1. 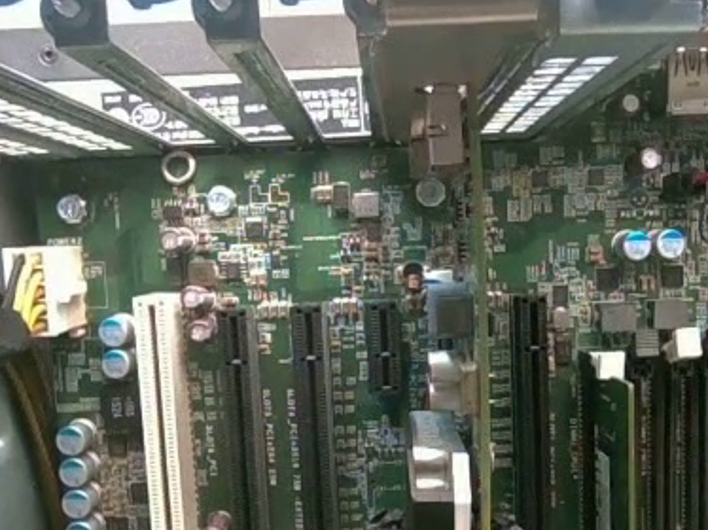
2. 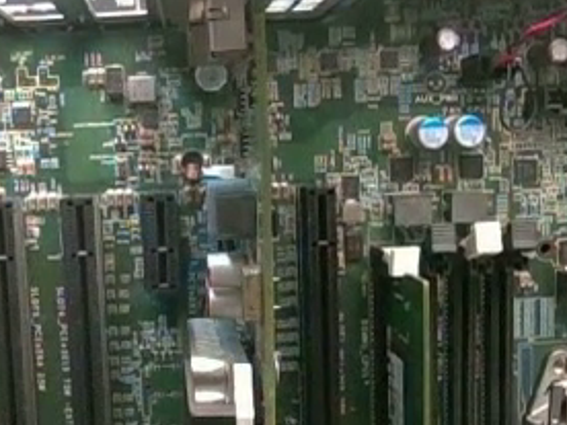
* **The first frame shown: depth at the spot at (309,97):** 21.3 centimetres.
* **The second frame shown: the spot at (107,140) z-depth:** 20.8 centimetres.
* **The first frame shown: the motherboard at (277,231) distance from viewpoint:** 21.3 centimetres.
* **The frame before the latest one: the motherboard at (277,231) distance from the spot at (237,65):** 9.5 centimetres.
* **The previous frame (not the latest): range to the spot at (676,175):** 20.4 centimetres.
